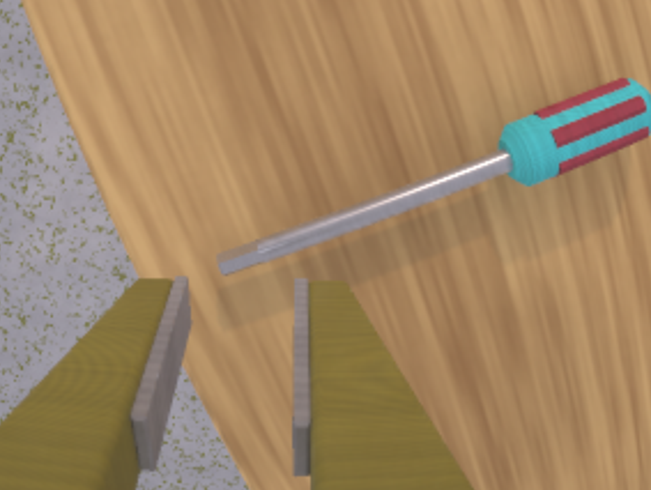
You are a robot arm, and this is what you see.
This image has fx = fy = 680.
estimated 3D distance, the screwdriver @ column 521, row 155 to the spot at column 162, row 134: 8.4 cm.
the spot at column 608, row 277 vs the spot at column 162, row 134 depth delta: 3.2 cm.
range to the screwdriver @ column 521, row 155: 15.3 cm.
